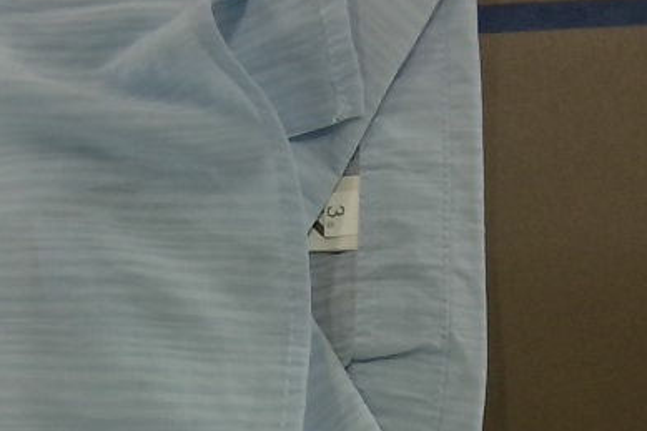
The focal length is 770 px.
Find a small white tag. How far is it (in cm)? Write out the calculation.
Pixel: (336, 230)
Edge pixels: (333, 190), (333, 250)
Apparent size = 250 - 190 = 60 px
Actual size ~ 2.0 cm
Depth = focal length * actual size / apparent size = 770 * 2.0 / 60 = 25.7 cm
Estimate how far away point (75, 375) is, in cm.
25.9
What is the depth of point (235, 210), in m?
0.258
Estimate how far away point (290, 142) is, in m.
0.258
